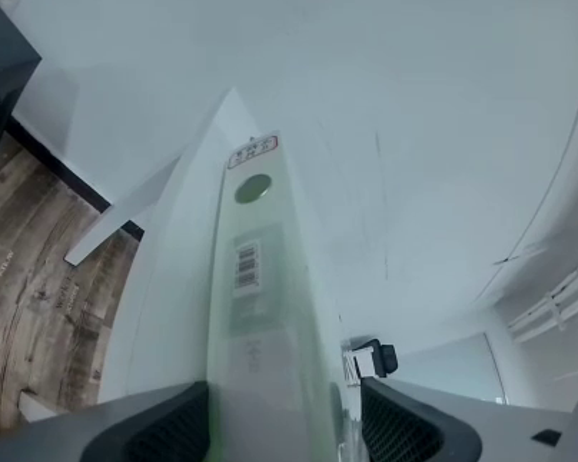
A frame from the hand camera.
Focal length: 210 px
Query: How far is the spot at (351, 279) from me, looking through this camera?
Result: About 1245 millimeters
Query: distance from camera to the spot at (381, 193)?
Result: About 830 millimeters
Query: Tell me the distance between the camera and the spot at (328, 225).
Result: About 930 millimeters
Query: Check whether the distance from the camera to the spot at (432, 323) is below 1000 millimeters. Return a boolean.
Result: False
Query: What's the depth of the spot at (438, 97) in this frame?
Result: About 569 millimeters
Query: Find the distance between the spot at (437, 190) and the camera.
Result: About 826 millimeters
Query: The spot at (432, 338): less than 5000 millimeters from camera? Return a boolean.
Result: True
